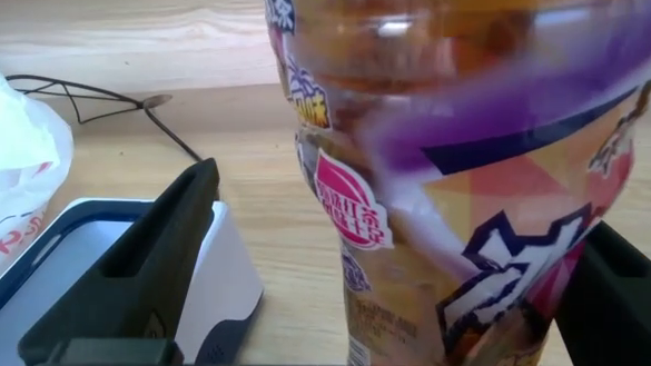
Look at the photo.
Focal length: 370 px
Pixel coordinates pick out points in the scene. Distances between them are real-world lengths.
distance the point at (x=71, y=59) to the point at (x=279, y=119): 15 in
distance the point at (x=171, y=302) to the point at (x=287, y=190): 8 in
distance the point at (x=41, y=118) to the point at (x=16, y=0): 15 in
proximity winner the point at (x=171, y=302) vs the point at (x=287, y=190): the point at (x=171, y=302)
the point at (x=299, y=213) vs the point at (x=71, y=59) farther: the point at (x=71, y=59)
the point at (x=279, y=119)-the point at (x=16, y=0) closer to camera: the point at (x=279, y=119)
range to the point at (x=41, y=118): 11 in
